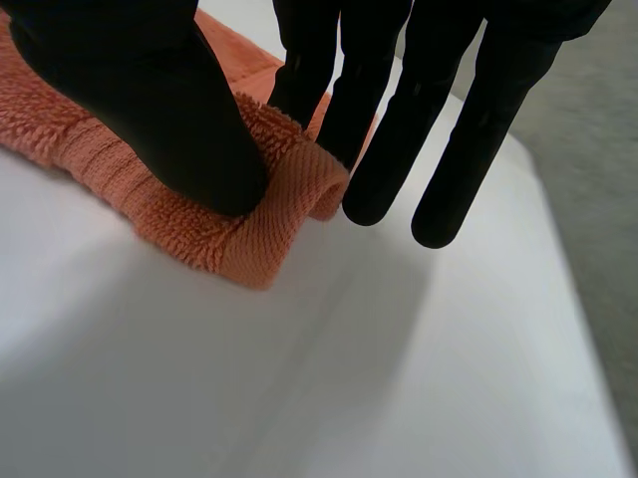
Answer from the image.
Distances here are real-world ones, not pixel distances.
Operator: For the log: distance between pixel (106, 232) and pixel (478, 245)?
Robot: 191mm.
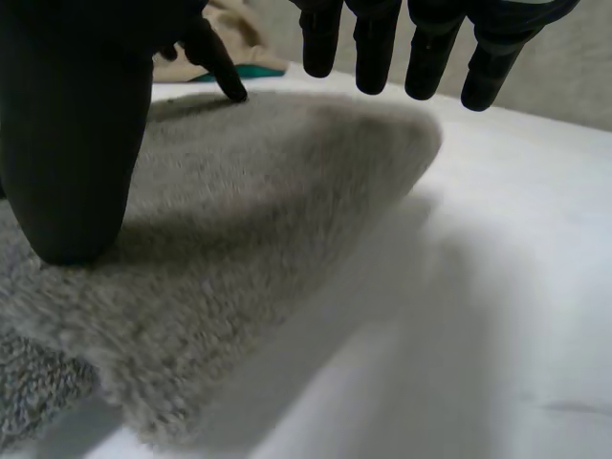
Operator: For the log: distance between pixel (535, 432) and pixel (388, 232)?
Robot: 119mm.
